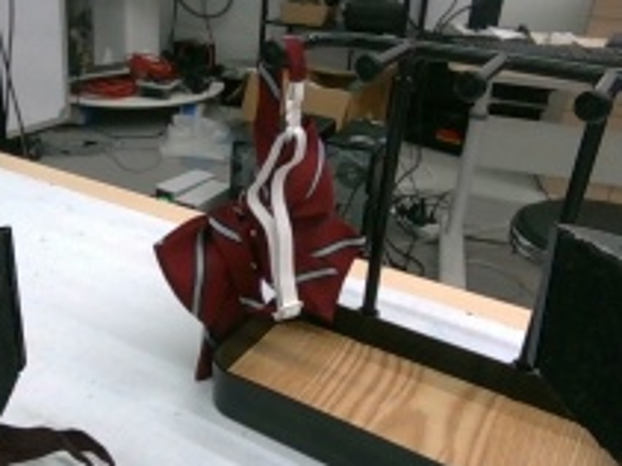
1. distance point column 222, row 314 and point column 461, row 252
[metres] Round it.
1.6
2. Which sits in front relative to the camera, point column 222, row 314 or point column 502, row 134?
point column 222, row 314
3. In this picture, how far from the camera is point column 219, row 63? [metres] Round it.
3.5
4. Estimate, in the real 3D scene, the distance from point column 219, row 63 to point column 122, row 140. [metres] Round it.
1.0
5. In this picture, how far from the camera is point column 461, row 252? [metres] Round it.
1.9
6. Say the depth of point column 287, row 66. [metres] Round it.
0.3
